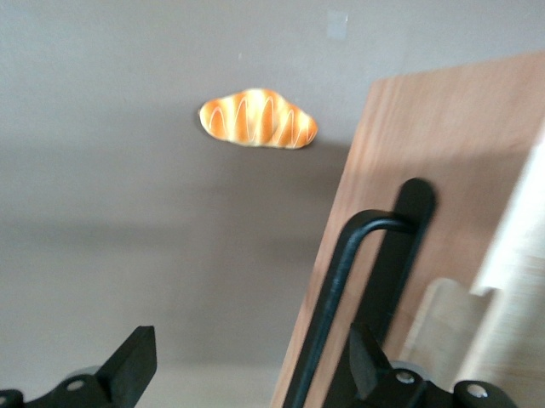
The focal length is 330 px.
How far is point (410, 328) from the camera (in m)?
0.160
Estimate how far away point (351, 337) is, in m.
0.139
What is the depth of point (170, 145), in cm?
37.7
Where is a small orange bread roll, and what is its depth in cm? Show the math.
Location: (252, 116)
Edges: (198, 113), (314, 121)
Apparent size = sqrt((314 - 198)^2 + (121 - 113)^2) = 116 px
Physical size ≈ 13.0 cm
Distance = focal length * physical size / apparent size = 330 * 13.0 / 116 = 37.0 cm
